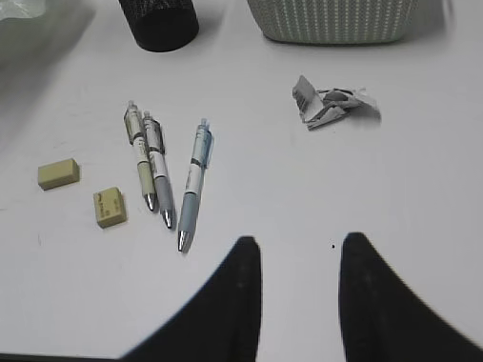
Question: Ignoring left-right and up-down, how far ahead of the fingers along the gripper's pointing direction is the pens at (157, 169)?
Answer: Estimated 28.0 cm.

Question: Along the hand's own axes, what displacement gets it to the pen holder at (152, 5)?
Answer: 14.6 cm to the left, 3.2 cm up and 42.0 cm forward in the gripper frame.

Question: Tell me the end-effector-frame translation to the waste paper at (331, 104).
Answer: The TCP reaches the waste paper at (331, 104) after a tool-frame translation of 3.2 cm to the right, 4.6 cm down and 32.2 cm forward.

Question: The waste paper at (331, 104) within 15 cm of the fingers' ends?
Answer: no

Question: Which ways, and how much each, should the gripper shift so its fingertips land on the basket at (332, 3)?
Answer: The fingertips need to go 3.8 cm to the right, 3.6 cm up and 39.2 cm forward.

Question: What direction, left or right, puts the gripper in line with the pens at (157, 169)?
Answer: Should be left.

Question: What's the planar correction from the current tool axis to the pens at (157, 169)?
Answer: To line the gripper up with the pens at (157, 169) in its own frame, it should move 12.2 cm to the left and 9.2 cm down.

